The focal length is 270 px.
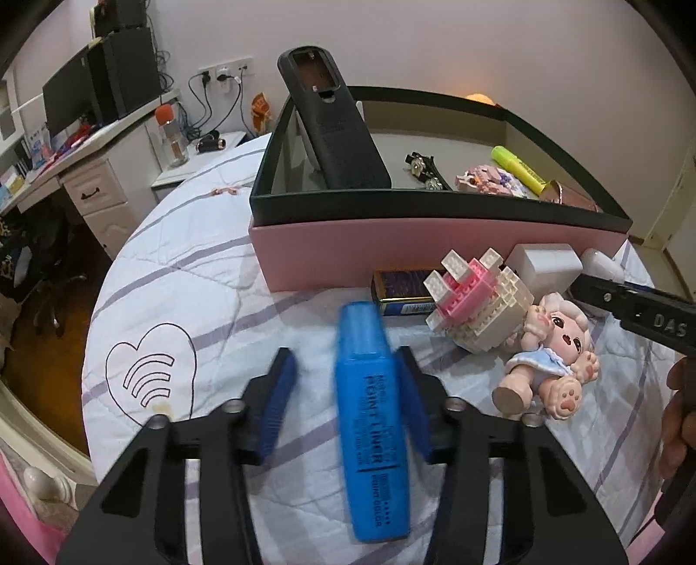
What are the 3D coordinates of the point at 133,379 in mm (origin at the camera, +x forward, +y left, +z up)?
(104, 110, -49)

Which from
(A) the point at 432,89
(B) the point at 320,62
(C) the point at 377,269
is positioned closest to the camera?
(C) the point at 377,269

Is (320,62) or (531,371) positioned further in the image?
(320,62)

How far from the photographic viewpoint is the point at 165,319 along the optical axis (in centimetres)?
12.7

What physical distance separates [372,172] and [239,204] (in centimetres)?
10.3

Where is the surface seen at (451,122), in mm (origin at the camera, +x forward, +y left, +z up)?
(269, -139, 205)

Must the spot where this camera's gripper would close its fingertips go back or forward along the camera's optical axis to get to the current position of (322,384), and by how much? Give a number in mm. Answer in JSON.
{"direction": "back", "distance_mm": 19}

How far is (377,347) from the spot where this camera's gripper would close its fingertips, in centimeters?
3.1

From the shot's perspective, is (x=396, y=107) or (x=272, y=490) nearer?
(x=272, y=490)

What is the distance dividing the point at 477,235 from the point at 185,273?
0.17m

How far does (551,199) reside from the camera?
0.505ft

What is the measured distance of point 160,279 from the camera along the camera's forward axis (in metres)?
0.14

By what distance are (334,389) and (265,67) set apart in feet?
3.86

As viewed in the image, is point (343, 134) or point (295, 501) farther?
point (343, 134)

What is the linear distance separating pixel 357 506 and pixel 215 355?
3.65 inches

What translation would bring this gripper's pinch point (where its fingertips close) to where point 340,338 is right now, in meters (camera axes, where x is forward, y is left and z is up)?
(-0.015, 0.000, 0.012)

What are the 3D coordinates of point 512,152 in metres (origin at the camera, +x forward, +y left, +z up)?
(0.264, -0.223, 0.174)

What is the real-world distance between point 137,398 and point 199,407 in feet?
0.13

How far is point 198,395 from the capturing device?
4.11 inches

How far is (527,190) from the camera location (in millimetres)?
216

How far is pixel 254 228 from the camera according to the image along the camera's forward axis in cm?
11.0

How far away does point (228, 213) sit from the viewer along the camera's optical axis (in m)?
0.18

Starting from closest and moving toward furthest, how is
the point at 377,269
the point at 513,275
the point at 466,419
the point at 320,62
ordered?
the point at 466,419, the point at 513,275, the point at 377,269, the point at 320,62

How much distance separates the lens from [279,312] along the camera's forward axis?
0.442 feet

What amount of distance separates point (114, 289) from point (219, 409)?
0.475ft

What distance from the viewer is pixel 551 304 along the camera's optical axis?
104 mm

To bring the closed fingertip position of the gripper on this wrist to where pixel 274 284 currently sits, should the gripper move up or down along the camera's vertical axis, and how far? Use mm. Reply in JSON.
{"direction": "up", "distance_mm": 36}
